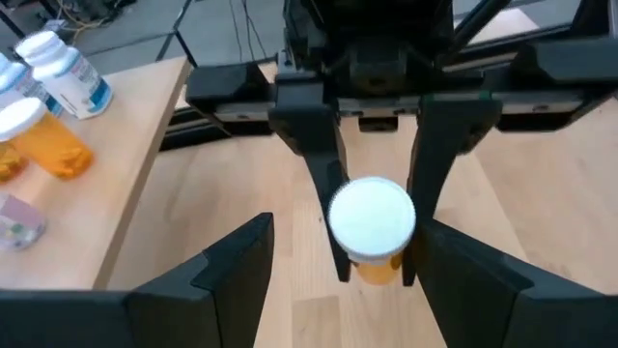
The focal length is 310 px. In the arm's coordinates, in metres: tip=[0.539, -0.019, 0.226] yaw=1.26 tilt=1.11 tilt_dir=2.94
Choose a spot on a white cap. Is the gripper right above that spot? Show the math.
White cap: pixel (372, 214)
Where the gripper would land: (340, 231)
Error right in the picture: about 0.011 m
Error up in the picture: about -0.006 m (measured parallel to the ground, though from here the point appears above the landing spot)
Picture right, in the arm's axes = (cos(yaw), sin(yaw)) = (cos(1.26), sin(1.26)) = (0.306, 0.952)
Picture up, in the arm's axes = (-sin(yaw), cos(yaw)) = (-0.952, 0.306)
Move = error right * picture right + error up * picture up = 0.011 * (0.306, 0.952) + (-0.006) * (-0.952, 0.306) = (0.009, 0.009) m
Target = tip + move = (0.539, -0.019) + (0.009, 0.009) = (0.548, -0.010) m
Length of the move = sqrt(0.009^2 + 0.009^2) = 0.013 m
Lined up (within 0.02 m)? 0.013 < 0.02, so yes
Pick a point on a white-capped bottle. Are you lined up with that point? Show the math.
White-capped bottle: pixel (70, 77)
Where the gripper would land: (340, 231)
Error right in the picture: about -0.268 m
Error up in the picture: about 0.231 m
Picture right, in the arm's axes = (cos(yaw), sin(yaw)) = (cos(1.26), sin(1.26)) = (0.306, 0.952)
Picture up, in the arm's axes = (-sin(yaw), cos(yaw)) = (-0.952, 0.306)
Move = error right * picture right + error up * picture up = -0.268 * (0.306, 0.952) + 0.231 * (-0.952, 0.306) = (-0.302, -0.184) m
Target = tip + move = (0.539, -0.019) + (-0.302, -0.184) = (0.237, -0.203) m
Length of the move = sqrt((-0.302)^2 + (-0.184)^2) = 0.354 m
Lined up (within 0.02 m)? 0.354 >= 0.02, so no
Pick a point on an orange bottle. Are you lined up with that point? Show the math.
Orange bottle: pixel (33, 130)
Where the gripper would land: (340, 231)
Error right in the picture: about -0.245 m
Error up in the picture: about 0.138 m
Picture right, in the arm's axes = (cos(yaw), sin(yaw)) = (cos(1.26), sin(1.26)) = (0.306, 0.952)
Picture up, in the arm's axes = (-sin(yaw), cos(yaw)) = (-0.952, 0.306)
Move = error right * picture right + error up * picture up = -0.245 * (0.306, 0.952) + 0.138 * (-0.952, 0.306) = (-0.206, -0.191) m
Target = tip + move = (0.539, -0.019) + (-0.206, -0.191) = (0.333, -0.210) m
Length of the move = sqrt((-0.206)^2 + (-0.191)^2) = 0.281 m
Lined up (within 0.02 m)? 0.281 >= 0.02, so no
